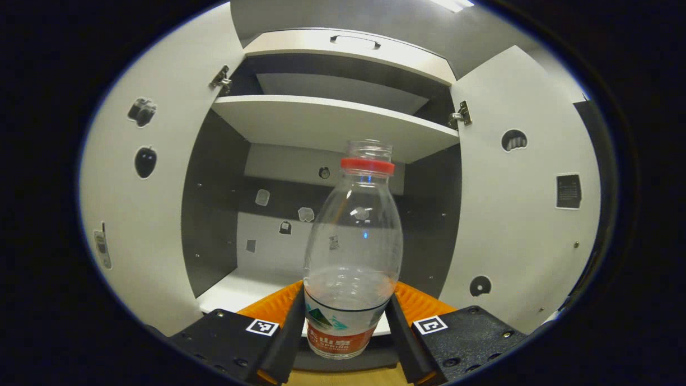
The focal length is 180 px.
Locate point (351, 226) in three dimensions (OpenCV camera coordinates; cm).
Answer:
(0.4, 1.9, 8.7)

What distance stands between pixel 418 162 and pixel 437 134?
0.173m

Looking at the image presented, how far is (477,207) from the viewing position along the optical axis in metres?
0.227

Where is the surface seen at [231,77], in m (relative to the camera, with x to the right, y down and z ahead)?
(-0.221, -0.258, 0.228)

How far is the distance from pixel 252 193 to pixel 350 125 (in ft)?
1.132

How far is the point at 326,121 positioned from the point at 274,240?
1.261 ft

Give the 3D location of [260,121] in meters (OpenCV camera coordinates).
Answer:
(-0.174, -0.169, 0.320)

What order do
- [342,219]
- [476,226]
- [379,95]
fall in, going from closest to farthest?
[342,219], [476,226], [379,95]

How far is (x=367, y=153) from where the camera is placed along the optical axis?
0.284 feet

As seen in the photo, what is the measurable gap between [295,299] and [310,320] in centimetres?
2.3

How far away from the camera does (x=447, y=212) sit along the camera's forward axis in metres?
0.308

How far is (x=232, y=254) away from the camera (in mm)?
414

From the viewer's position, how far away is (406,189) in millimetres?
510

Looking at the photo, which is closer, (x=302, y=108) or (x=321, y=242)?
(x=321, y=242)

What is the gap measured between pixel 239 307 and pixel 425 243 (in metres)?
0.443

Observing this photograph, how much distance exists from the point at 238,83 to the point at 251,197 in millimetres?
348

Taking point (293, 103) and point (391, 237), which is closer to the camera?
point (391, 237)

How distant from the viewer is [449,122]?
0.300m

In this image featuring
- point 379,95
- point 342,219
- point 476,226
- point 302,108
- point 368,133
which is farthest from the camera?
point 379,95

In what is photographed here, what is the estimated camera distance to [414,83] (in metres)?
0.324

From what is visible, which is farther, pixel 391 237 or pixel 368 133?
pixel 368 133

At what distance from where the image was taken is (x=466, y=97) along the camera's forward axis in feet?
0.786

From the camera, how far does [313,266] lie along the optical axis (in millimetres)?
94
